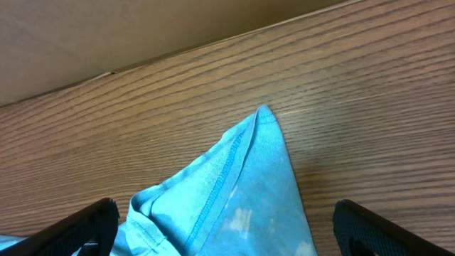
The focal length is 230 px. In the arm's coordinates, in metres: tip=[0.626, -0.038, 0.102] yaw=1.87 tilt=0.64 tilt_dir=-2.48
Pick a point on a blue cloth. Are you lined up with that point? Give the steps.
Blue cloth: at (223, 210)
Spot straight below the gripper: (256, 187)
Gap right in the image ≈ -0.029 m
Gap up in the image ≈ -0.020 m
Image right, in the arm's axes = (cos(yaw), sin(yaw)) = (cos(1.87), sin(1.87)) = (-0.295, 0.956)
Image up, in the arm's axes = (-sin(yaw), cos(yaw)) = (-0.956, -0.295)
Move = gap right × image right + gap up × image up = -0.029 × (-0.295, 0.956) + (-0.020) × (-0.956, -0.295) = (0.028, -0.022) m
Goal = tip + move = (0.626, -0.038) + (0.028, -0.022) = (0.654, -0.060) m
Distance to move = √(0.028² + (-0.022)²) = 0.036 m
Lined up (within 0.02 m)? 0.036 ≥ 0.02, so no
